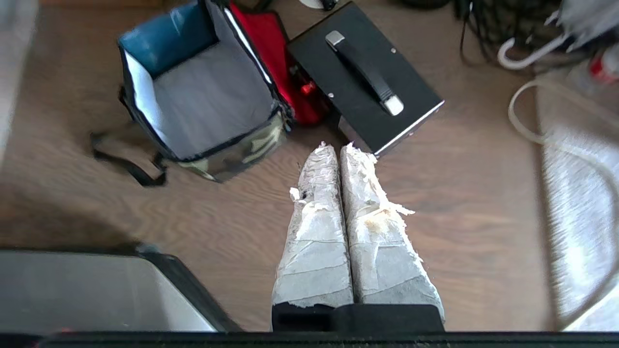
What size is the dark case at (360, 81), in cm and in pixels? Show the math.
Real size ~ 27.6 cm
Opposite edges: (311, 27), (409, 135)
Size in pixels = sqrt((409 - 311)**2 + (135 - 27)**2) = 146 px
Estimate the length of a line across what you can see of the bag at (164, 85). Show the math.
Real size ~ 32.2 cm
Opposite edges: (132, 30), (221, 181)
Size in pixels = sqrt((221 - 132)**2 + (181 - 30)**2) = 175 px
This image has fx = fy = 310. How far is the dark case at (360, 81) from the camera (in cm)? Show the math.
Distance = focal length * real size / size in pixels = 310 * 27.6 / 146 = 58.6 cm
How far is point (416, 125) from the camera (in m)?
0.56
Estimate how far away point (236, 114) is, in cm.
70.3
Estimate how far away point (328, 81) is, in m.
0.57
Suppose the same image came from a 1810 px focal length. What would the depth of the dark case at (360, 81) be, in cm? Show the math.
Distance = focal length * real size / size in pixels = 1810 * 27.6 / 146 = 342.2 cm
